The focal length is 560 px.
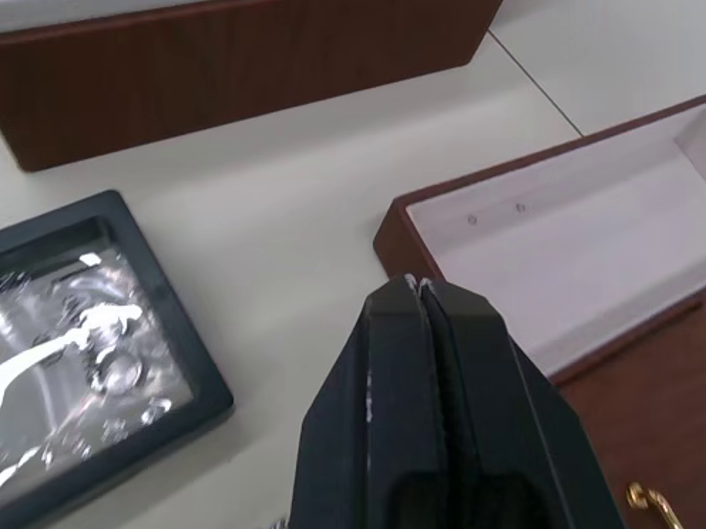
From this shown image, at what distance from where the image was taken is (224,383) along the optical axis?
141 millimetres

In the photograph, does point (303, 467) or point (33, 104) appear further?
point (33, 104)

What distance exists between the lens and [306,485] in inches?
2.45

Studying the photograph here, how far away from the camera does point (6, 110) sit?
0.145 metres

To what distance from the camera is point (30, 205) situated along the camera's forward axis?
16.5 centimetres

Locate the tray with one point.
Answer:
(631,263)

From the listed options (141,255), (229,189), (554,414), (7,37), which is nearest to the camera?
(554,414)

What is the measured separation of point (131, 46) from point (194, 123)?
4.0cm

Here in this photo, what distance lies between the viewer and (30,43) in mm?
132

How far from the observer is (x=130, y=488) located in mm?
140

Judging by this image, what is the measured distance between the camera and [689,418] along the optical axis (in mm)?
151

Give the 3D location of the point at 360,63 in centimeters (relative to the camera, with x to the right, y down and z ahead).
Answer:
(0.3, -7.1, 19.5)

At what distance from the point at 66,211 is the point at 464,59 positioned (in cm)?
15.8

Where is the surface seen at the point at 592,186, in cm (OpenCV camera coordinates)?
(8.7, -2.8, 19.8)

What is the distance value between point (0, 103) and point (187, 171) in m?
0.054

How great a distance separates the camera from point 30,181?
0.553 feet

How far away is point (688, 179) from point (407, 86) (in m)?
0.116

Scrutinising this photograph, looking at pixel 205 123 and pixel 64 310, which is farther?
pixel 205 123
